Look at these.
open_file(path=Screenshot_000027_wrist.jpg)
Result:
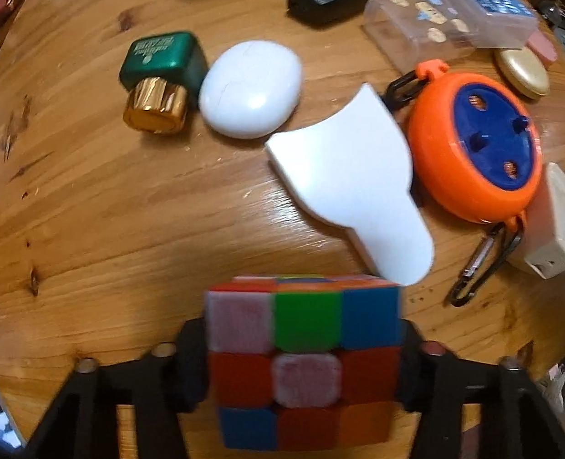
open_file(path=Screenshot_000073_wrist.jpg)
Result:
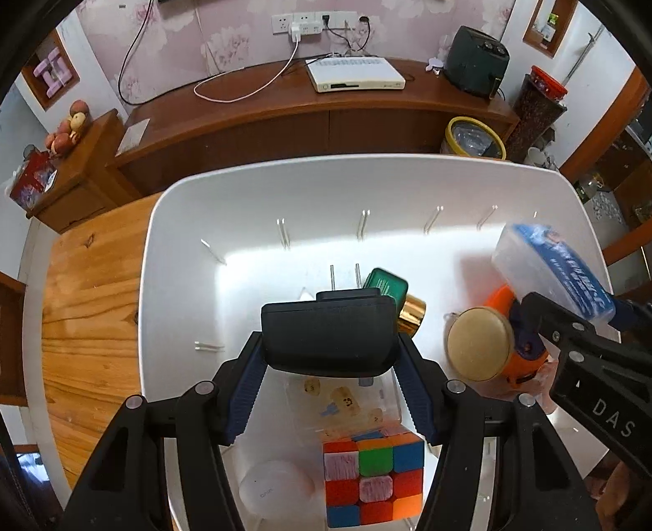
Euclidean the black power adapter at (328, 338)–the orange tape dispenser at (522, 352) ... 14.8 centimetres
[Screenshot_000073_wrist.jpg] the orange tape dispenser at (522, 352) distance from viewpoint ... 13.4 centimetres
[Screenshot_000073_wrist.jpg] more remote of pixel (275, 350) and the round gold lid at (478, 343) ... the round gold lid at (478, 343)
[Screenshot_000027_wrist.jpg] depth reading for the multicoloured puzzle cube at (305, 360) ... 7.0 centimetres
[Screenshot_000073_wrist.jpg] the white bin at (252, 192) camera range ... 13.8 centimetres
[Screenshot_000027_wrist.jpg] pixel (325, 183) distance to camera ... 10.5 centimetres
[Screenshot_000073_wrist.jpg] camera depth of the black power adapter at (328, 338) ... 9.5 centimetres
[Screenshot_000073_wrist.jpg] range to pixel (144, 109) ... 74.9 centimetres
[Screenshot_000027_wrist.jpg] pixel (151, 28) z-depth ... 13.8 centimetres
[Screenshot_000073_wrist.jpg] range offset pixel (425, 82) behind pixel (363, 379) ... 64.5 centimetres
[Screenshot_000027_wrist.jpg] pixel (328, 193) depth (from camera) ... 10.5 centimetres
